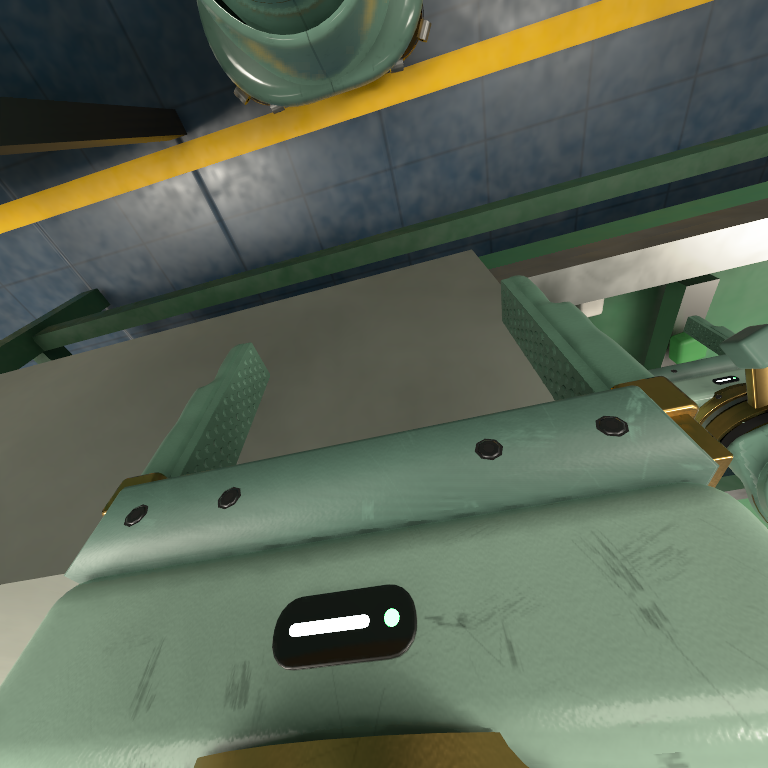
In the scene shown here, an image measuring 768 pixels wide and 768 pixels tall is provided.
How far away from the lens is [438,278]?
1.198ft

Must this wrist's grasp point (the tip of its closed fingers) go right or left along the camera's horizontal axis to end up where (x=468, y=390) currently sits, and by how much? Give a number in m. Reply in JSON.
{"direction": "right", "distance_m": 0.058}

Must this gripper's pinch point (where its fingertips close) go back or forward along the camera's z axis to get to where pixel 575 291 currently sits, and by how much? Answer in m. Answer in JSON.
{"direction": "forward", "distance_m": 0.241}

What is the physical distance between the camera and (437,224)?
86.5 cm

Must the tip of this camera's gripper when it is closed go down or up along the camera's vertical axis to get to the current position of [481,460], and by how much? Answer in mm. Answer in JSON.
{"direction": "down", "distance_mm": 37}

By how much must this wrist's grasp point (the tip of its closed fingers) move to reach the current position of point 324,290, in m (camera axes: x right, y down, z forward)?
(-0.072, -0.095, 0.274)

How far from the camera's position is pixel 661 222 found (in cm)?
40.3

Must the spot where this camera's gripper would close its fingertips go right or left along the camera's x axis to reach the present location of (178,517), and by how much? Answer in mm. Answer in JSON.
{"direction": "left", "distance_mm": 36}

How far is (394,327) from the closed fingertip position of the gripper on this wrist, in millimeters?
158

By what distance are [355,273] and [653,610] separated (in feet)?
4.34

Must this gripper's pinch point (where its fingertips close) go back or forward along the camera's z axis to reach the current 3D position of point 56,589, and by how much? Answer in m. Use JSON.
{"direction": "forward", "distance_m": 0.045}

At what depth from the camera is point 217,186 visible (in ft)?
3.56

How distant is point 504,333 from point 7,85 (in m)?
1.53

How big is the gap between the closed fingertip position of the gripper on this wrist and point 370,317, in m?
0.19

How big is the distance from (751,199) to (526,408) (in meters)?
0.56

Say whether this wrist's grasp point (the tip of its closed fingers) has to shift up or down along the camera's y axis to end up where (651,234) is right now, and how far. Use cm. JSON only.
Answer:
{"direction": "up", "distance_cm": 14.8}

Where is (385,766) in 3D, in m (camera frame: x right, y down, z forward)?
(0.000, 0.034, 0.030)

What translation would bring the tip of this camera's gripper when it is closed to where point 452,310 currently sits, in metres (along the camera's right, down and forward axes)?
(0.066, -0.043, 0.152)

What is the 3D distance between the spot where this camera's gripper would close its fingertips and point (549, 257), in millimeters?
351

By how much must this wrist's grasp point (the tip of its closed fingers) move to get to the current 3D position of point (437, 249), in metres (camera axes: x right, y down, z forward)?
(0.200, -0.471, 1.080)
